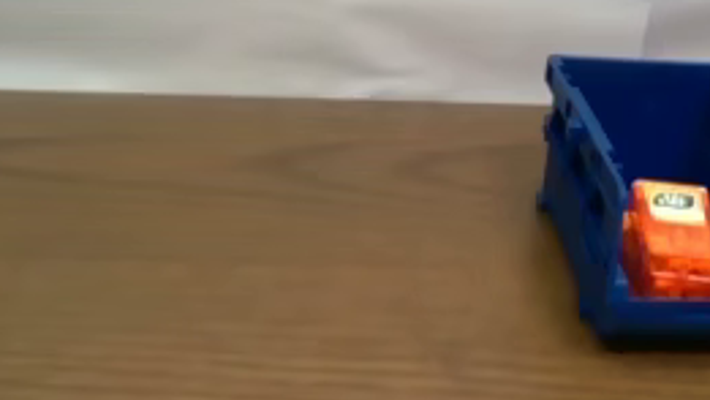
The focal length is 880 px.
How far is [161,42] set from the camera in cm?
60.3

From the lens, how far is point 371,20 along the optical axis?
593 mm

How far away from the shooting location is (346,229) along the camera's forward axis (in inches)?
18.77

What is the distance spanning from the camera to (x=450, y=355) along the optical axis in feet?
1.270

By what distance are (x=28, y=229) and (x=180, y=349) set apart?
13.5 cm

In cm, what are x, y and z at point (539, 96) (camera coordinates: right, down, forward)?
(13.1, -7.3, 62.2)

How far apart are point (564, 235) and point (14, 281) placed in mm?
272

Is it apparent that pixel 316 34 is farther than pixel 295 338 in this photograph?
Yes

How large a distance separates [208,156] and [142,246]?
0.105m

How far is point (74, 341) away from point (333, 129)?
0.819 feet

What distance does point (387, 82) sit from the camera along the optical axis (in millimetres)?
615

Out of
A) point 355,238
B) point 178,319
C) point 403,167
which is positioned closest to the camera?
point 178,319

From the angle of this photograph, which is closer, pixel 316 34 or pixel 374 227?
pixel 374 227

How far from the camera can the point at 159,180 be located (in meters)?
0.516

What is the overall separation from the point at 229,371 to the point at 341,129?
24.8 cm

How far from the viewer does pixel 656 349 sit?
0.392 m

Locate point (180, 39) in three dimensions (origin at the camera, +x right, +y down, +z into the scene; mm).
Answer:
(-116, -107, 602)

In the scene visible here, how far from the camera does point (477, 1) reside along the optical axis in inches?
23.05

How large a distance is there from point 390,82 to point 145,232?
0.731 feet

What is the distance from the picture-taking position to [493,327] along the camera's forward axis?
0.404m

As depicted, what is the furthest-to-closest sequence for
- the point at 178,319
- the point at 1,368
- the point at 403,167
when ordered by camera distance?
the point at 403,167 → the point at 178,319 → the point at 1,368

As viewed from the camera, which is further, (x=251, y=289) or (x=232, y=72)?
(x=232, y=72)

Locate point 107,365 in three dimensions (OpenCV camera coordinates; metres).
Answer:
(-0.104, 0.070, 0.374)
